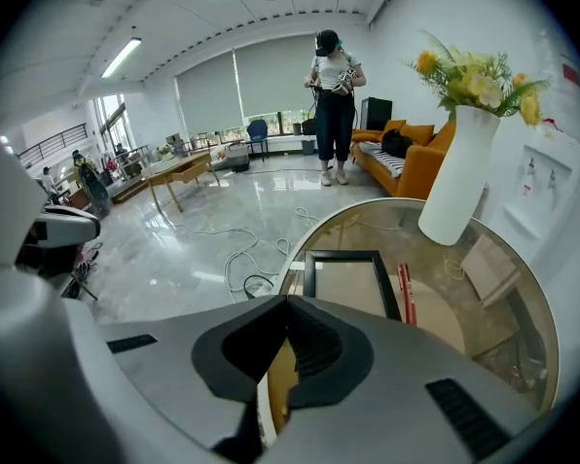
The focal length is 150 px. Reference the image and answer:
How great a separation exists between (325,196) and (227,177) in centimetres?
159.5

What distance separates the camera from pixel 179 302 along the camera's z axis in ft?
2.034

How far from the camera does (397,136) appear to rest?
3.574 feet

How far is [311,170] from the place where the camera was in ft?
6.327

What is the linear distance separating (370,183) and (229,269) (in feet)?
5.312

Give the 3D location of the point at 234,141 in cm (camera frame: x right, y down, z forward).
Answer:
(-136.7, -218.9, 308.9)

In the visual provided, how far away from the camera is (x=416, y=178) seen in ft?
2.260

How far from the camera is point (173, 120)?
2603mm

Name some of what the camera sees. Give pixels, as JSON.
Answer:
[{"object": "pen", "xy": [406, 293]}]

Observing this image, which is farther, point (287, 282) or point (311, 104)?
point (311, 104)

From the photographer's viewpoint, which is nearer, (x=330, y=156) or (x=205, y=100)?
(x=330, y=156)

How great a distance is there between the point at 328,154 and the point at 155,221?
6.489ft

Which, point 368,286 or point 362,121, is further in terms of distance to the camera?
point 362,121

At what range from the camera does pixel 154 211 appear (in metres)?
1.480

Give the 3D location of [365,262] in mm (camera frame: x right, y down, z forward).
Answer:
(119, 49, 218)

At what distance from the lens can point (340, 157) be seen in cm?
133.5

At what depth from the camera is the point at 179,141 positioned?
9.336ft

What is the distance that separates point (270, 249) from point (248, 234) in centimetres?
21.7
